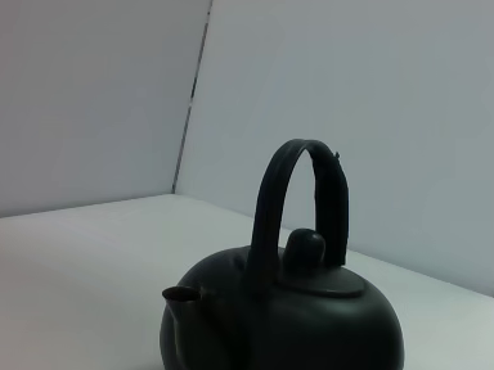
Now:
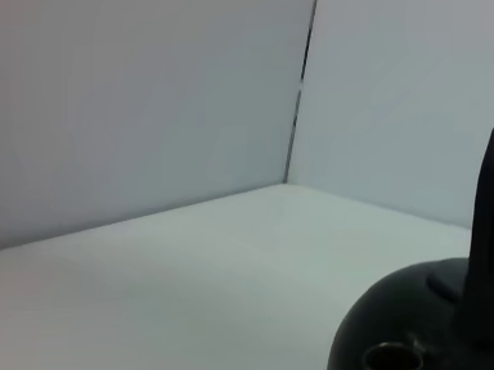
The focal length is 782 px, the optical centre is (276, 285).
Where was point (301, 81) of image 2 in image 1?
[191, 99]
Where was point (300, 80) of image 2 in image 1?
[190, 98]
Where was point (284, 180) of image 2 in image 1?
[173, 190]
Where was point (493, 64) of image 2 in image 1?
[350, 104]
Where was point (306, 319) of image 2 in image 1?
hidden
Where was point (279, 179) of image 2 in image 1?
[168, 189]
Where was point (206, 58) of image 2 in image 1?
[104, 80]
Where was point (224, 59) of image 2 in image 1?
[120, 82]
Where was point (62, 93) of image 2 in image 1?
out of view
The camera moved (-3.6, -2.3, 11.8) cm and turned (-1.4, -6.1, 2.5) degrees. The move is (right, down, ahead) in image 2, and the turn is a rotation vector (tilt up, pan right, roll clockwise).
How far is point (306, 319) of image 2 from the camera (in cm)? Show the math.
In image 1: hidden, so can't triangulate
Depth ≈ 47.6 cm
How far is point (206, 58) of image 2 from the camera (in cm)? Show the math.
In image 1: (104, 80)
Lens distortion: small
Corrected for the turn = (104, 80) rotated by (1.4, 6.1, -2.5) degrees = (180, 69)
Disparity in x = 180 − 206 = -26 px
Pixels from centre = 180 − 276 = -96 px
Depth = (focal length × move right − pixels from centre × move ahead) / disparity = (782 × (-3.6) − (-96) × 11.8) / (-26) = (-2815.2 − (-1132.8)) / (-26) = -1682.4 / (-26) = 64.7 cm
